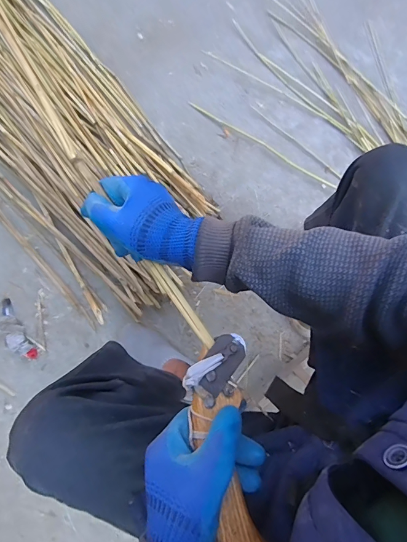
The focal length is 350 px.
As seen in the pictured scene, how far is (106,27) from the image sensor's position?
1026 millimetres

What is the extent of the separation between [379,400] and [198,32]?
42.77 inches

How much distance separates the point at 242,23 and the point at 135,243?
0.996 m

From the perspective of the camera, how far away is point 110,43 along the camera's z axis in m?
1.013

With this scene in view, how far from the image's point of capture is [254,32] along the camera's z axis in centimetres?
101.8

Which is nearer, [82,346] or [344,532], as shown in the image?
[344,532]

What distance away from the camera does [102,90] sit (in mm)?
969

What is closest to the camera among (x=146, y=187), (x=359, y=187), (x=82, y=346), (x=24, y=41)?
(x=146, y=187)

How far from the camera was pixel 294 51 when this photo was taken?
3.262 ft

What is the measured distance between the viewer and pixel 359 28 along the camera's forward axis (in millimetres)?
1013

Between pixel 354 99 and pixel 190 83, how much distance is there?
1.500ft

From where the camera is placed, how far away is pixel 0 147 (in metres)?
0.907

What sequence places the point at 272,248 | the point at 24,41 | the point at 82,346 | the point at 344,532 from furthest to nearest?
the point at 24,41 → the point at 82,346 → the point at 272,248 → the point at 344,532

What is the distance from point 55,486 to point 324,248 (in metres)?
0.366

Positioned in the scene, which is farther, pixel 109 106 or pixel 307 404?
pixel 109 106

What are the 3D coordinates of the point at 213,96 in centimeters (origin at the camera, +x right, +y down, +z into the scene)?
(2.8, -49.5, 98.5)

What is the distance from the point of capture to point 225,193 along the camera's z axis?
959 mm

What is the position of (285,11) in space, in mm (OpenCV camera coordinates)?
(240, -758, 1006)

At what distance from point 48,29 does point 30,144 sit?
0.395m

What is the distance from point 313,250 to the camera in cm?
30.1

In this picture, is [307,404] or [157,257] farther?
[307,404]

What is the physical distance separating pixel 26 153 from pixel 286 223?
0.690 metres

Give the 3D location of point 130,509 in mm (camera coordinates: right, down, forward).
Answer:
(-73, 240, 364)
